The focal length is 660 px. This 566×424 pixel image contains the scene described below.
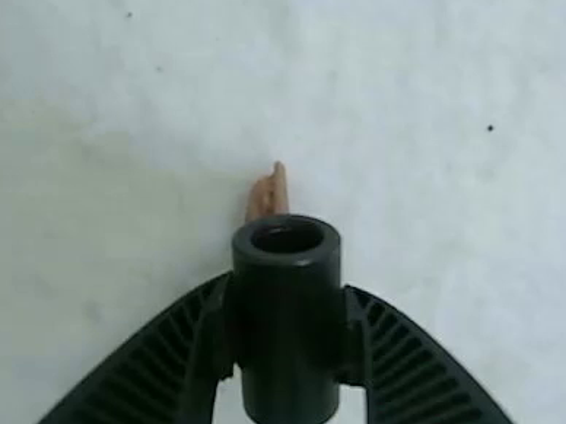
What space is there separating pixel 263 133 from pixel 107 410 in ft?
0.200

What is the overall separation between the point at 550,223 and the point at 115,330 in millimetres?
93

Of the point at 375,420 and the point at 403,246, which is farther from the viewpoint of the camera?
the point at 403,246

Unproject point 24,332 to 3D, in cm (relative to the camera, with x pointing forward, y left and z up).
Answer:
(13.4, 5.2, -2.4)

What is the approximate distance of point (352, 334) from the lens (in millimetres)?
113

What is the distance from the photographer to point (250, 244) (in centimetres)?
11.6

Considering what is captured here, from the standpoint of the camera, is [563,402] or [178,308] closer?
[178,308]

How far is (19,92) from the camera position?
0.127 m

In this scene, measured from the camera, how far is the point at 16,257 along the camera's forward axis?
13.2 cm

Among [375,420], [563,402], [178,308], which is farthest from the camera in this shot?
[563,402]

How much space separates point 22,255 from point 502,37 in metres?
0.105

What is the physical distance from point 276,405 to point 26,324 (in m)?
0.054

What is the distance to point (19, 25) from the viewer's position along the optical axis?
0.125 m

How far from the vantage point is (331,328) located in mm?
117

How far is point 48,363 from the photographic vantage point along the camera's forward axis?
5.34 inches

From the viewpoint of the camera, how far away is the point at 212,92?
0.129m

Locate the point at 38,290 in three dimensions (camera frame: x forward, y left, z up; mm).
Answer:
(133, 49, -16)

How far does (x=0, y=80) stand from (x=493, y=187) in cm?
9.9

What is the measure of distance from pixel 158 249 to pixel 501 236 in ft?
0.234

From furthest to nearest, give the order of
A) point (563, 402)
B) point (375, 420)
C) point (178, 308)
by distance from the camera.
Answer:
point (563, 402) → point (178, 308) → point (375, 420)

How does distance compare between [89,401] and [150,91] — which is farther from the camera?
[150,91]

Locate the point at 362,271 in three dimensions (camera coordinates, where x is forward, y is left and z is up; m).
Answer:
(0.137, -0.017, -0.013)

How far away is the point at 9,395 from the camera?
0.136 m
